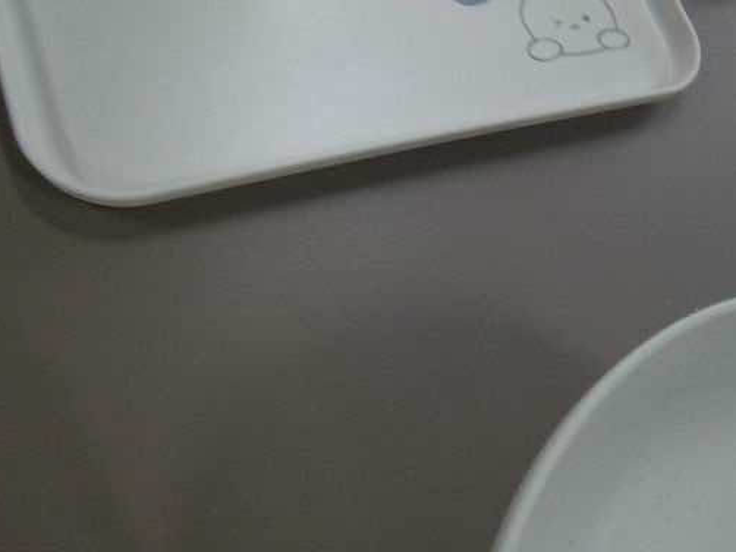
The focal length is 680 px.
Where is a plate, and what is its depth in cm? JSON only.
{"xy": [147, 102], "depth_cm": 25.8}
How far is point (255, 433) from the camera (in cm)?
23.5
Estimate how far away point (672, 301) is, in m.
0.30
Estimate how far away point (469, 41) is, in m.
0.31
